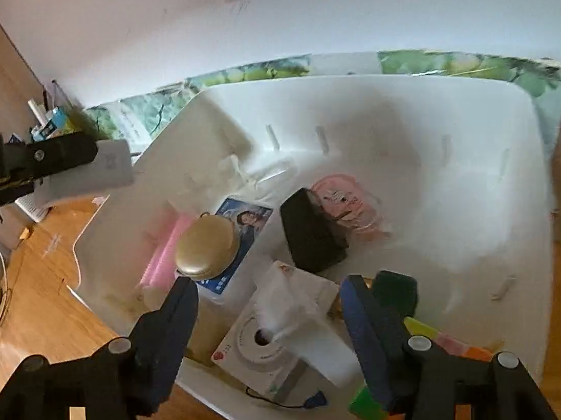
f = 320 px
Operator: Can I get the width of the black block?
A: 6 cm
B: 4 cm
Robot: B: 4 cm
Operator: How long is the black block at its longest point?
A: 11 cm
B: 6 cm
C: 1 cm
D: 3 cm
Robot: B: 6 cm
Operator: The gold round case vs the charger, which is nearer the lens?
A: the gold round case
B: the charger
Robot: B: the charger
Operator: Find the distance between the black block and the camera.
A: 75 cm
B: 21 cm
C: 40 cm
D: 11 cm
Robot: B: 21 cm
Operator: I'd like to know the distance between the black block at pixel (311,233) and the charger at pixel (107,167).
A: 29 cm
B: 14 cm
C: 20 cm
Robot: B: 14 cm
